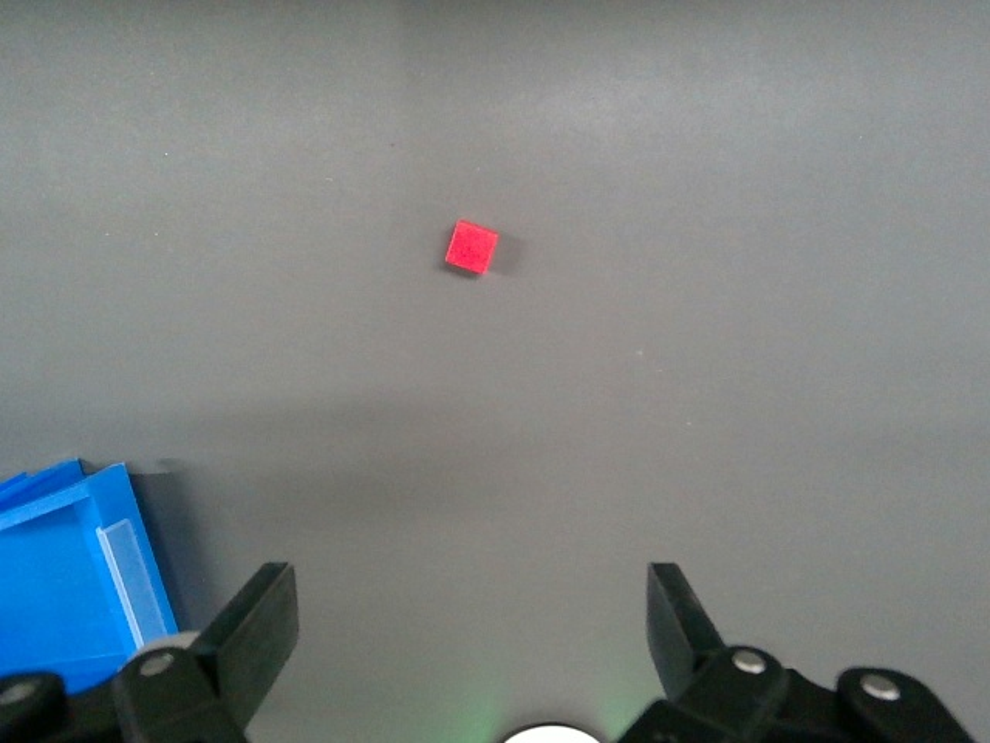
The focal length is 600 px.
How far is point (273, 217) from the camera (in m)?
0.528
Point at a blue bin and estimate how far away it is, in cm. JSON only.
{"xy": [84, 599], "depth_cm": 60.3}
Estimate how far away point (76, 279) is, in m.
0.542
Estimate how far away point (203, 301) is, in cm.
54.7
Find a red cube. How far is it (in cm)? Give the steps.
Pixel: (472, 243)
Endpoints: (450, 240), (493, 254)
Apparent size = √((493 − 450)² + (254 − 240)²) = 45 px
True size ≈ 3.8 cm
Distance from the camera = focal length × true size ÷ apparent size = 600 × 3.8 ÷ 45 = 50.7 cm
